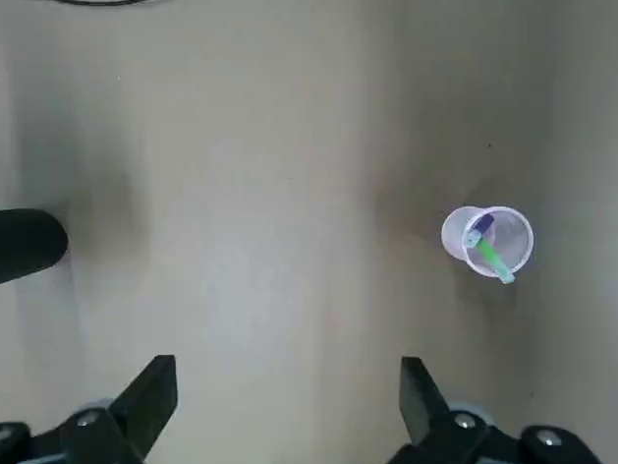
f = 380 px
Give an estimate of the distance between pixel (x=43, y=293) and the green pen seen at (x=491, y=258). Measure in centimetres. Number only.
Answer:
66.9
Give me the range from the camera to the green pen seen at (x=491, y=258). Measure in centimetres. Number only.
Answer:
48.4
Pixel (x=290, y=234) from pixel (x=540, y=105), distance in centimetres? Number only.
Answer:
41.3
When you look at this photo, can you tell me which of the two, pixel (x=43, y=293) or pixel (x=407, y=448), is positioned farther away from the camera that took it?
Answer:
pixel (x=43, y=293)
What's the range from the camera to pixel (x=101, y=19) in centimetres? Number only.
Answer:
55.1
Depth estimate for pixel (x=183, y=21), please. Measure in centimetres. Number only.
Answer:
54.9
